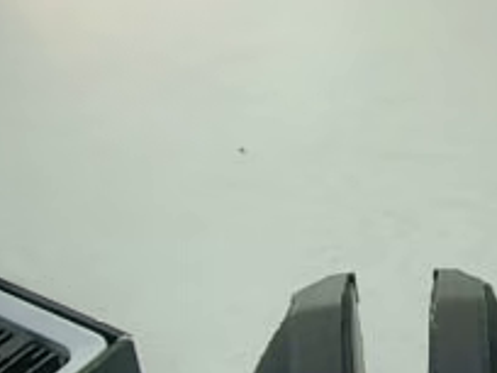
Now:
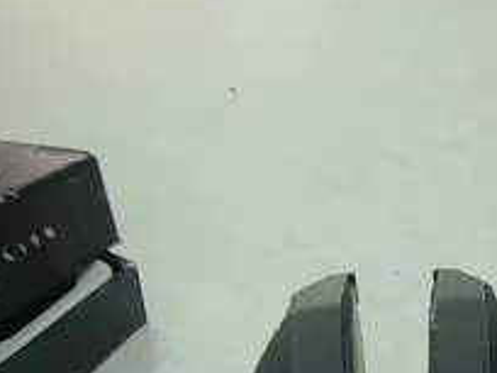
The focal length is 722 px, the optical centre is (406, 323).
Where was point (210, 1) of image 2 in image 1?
[224, 63]
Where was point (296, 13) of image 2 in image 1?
[307, 74]
